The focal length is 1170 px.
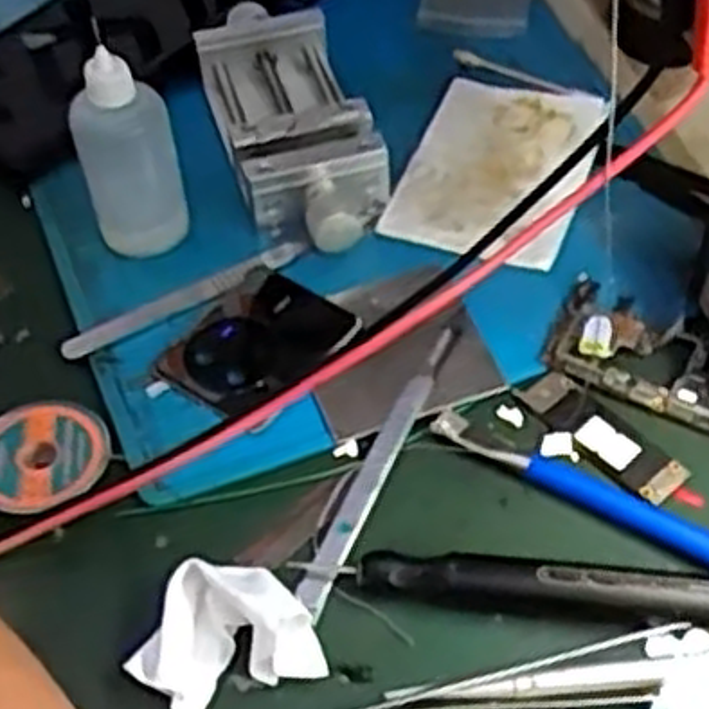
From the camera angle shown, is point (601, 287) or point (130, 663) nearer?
point (130, 663)

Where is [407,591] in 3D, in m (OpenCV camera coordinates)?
(0.017, 0.075, 0.368)

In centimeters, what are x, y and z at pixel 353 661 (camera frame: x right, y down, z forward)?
(0.0, 9.7, 36.7)

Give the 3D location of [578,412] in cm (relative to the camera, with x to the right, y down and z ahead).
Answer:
(8.1, 2.1, 41.7)

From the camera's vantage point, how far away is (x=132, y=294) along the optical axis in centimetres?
46.2

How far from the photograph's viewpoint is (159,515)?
15.88 inches

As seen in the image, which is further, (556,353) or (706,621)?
(556,353)

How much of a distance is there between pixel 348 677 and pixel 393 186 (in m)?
0.216

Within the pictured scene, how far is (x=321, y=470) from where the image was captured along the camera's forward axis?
0.410m

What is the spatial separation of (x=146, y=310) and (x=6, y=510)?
98 mm

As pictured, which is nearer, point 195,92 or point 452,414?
point 452,414

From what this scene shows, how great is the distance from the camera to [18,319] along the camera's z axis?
1.514 ft

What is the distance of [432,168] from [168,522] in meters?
0.191

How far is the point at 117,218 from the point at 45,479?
0.109 metres

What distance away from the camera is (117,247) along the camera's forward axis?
47.1 centimetres

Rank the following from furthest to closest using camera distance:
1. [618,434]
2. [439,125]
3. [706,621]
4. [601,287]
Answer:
[439,125] > [601,287] > [618,434] > [706,621]

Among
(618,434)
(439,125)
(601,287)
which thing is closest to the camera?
(618,434)

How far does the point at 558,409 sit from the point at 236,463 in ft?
0.383

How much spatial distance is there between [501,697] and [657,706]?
0.047 meters

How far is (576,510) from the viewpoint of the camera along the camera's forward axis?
0.394m

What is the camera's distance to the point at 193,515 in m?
0.402

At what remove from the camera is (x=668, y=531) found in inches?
15.08

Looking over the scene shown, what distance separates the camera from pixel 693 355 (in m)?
0.428
